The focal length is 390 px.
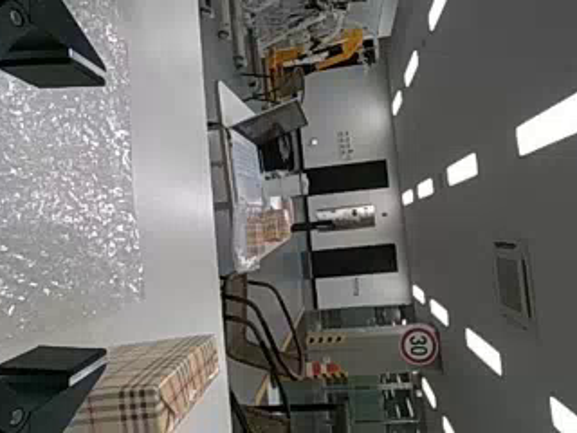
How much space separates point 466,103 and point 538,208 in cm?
212.6

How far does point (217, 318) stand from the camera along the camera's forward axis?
64.0 centimetres

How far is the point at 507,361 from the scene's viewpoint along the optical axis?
14.523 ft

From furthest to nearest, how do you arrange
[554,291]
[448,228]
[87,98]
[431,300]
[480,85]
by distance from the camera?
[431,300]
[448,228]
[480,85]
[554,291]
[87,98]

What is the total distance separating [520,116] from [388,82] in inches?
281.26

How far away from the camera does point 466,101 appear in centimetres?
501.0

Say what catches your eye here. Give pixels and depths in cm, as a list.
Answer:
- plaid box (141, 396): 20.8 cm

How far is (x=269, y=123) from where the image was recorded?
53.34 inches

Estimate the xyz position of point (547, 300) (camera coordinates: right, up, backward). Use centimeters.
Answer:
(228.1, -74.0, -342.4)

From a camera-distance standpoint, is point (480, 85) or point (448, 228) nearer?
point (480, 85)

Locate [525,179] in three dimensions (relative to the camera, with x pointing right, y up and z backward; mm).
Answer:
(2201, 344, -3607)

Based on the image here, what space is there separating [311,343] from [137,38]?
833.7cm

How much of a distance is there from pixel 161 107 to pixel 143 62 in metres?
0.060

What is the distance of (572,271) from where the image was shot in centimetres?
298.4

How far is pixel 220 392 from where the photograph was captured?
614 millimetres

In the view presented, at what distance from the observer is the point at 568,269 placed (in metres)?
3.035

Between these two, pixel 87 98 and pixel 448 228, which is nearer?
pixel 87 98

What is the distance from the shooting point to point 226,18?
12.980ft
